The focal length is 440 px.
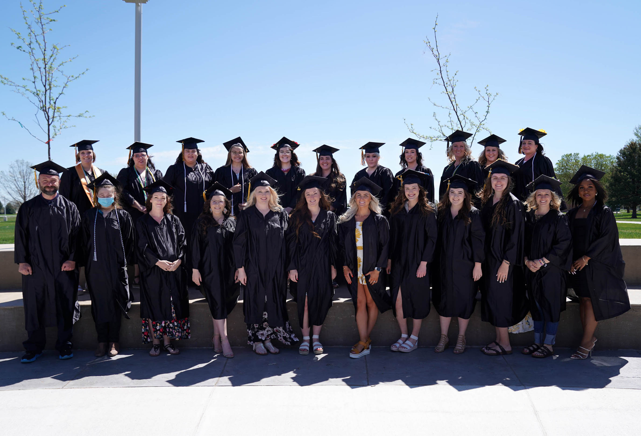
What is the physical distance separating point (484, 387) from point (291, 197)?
11.1 feet

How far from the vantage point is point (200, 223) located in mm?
4781

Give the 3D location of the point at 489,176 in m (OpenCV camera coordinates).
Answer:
(1.87, -0.46, 4.80)

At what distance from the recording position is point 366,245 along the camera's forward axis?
15.3 ft

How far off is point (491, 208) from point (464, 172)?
941 mm

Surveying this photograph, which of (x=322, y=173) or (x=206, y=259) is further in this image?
(x=322, y=173)

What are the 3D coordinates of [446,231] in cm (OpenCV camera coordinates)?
(137, 15, 475)

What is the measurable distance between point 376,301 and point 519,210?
1810 millimetres

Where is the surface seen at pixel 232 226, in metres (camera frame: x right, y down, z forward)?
(-1.01, 0.10, 4.99)

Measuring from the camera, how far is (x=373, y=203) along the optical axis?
190 inches

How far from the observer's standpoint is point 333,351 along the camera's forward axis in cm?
493

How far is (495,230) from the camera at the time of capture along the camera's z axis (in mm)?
4621

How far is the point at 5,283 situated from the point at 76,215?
2.59 metres

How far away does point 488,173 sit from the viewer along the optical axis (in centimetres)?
557

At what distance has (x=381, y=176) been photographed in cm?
580

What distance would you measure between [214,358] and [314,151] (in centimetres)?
290

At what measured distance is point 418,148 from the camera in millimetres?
5832

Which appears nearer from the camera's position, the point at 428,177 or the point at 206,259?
the point at 206,259

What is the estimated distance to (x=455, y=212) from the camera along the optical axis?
4742 millimetres

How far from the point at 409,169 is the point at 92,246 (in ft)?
11.8
